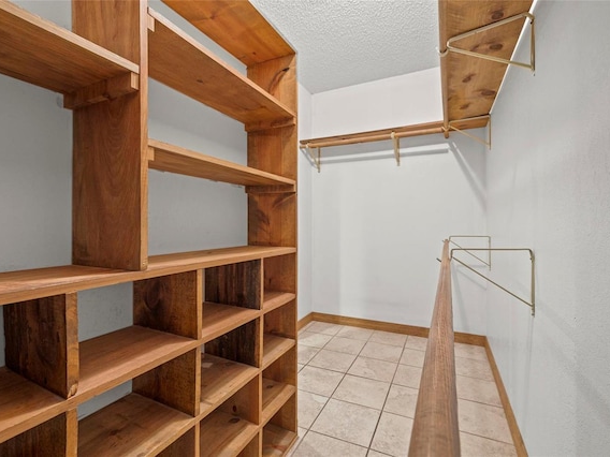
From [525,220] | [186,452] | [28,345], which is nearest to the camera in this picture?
[28,345]

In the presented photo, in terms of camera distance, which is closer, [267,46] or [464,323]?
[267,46]

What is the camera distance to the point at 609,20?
64cm

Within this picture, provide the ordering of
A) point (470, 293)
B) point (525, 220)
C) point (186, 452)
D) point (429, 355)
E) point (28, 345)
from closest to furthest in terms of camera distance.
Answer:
point (429, 355)
point (28, 345)
point (186, 452)
point (525, 220)
point (470, 293)

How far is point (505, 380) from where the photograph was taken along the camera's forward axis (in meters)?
1.64

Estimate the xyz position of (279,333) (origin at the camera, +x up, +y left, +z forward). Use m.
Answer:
(-0.54, 0.13, 1.47)

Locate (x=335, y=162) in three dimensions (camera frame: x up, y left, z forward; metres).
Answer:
(0.67, -0.31, 2.90)

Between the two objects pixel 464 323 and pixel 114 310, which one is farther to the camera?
pixel 464 323

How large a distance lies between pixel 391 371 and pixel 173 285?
5.80ft

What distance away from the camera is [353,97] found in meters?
2.82

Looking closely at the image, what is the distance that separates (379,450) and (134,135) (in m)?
1.68

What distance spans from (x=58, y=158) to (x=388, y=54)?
2.32 meters

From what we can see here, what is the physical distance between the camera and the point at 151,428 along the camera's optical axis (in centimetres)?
82

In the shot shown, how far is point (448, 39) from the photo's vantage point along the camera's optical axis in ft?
3.61

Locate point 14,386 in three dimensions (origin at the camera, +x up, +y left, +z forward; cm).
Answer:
(-35, 64, 64)

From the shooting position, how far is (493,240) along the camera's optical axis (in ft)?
6.89

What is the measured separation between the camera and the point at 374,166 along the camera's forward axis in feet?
9.01

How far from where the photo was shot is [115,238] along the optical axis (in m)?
0.77

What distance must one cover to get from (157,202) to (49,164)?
0.36 meters

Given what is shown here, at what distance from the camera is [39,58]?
0.66 m

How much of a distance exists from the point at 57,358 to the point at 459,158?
2.75m

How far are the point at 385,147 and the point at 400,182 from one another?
0.37 m
